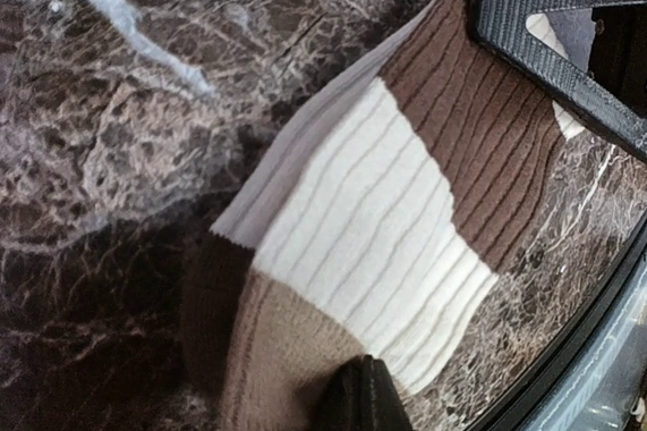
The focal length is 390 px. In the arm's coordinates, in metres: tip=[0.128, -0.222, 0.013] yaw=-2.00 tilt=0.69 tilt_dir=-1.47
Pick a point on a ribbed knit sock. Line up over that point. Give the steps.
Ribbed knit sock: at (396, 193)
Spot straight below the gripper: (343, 359)
Offset right in the image: about 0.012 m
Offset up in the image: about 0.045 m
Image right, in the arm's axes = (cos(yaw), sin(yaw)) = (cos(-2.00), sin(-2.00)) = (-0.416, -0.909)
Image up, in the arm's axes = (-sin(yaw), cos(yaw)) = (0.909, -0.416)
Move = offset right * image right + offset up * image up = 0.012 * (-0.416, -0.909) + 0.045 * (0.909, -0.416) = (0.036, -0.030) m
Goal = tip + move = (0.128, -0.222) + (0.036, -0.030) = (0.164, -0.252) m
Distance to move = sqrt(0.036^2 + (-0.030)^2) = 0.047 m
Lined up to begin with (within 0.02 m)? 0.047 >= 0.02, so no
